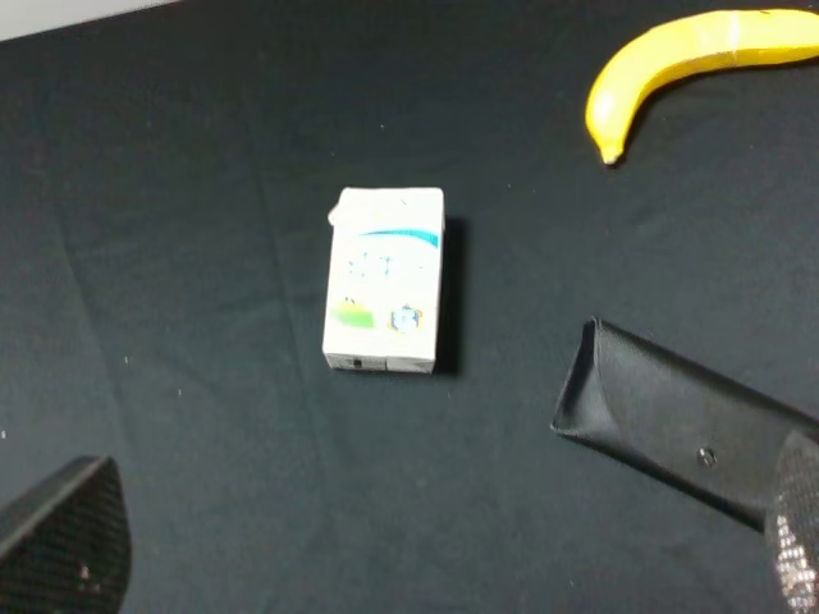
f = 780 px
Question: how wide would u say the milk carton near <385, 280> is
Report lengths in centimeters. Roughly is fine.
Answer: 7 cm.

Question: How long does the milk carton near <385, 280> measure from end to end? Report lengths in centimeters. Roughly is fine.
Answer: 11 cm.

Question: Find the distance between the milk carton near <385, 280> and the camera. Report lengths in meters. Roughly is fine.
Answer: 0.46 m.

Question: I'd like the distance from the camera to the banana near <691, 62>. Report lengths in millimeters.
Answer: 526 mm.

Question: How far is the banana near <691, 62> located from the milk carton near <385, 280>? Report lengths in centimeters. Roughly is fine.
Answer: 26 cm.

